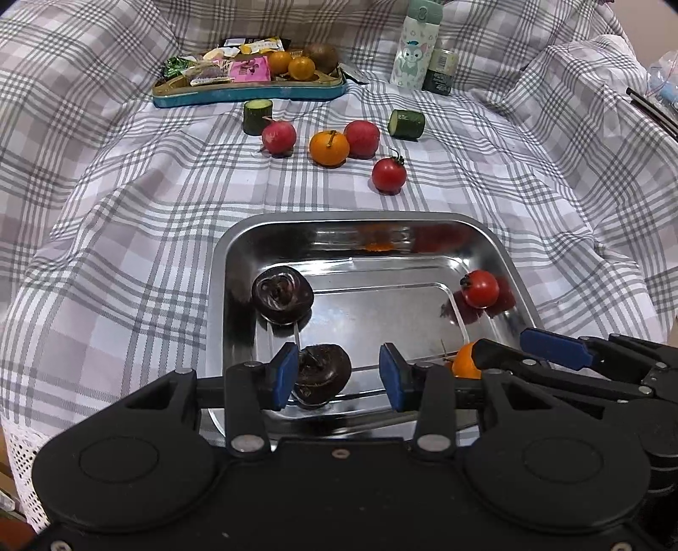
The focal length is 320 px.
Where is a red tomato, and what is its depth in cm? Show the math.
Location: (479, 288)
Edge pixels: (480, 269), (480, 309)
Span in the image = 309 - 269 = 40 px
True span ≈ 3.4 cm
Distance from the camera = focal length × true span / span in the image = 320 × 3.4 / 40 = 27.2 cm
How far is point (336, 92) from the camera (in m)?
0.410
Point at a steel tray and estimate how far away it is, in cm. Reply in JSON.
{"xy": [220, 271], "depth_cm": 21.7}
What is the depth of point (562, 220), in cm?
32.1
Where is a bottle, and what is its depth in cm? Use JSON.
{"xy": [413, 44], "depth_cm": 43.6}
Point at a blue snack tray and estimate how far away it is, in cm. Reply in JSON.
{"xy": [250, 90], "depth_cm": 38.1}
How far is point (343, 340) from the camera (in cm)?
23.6
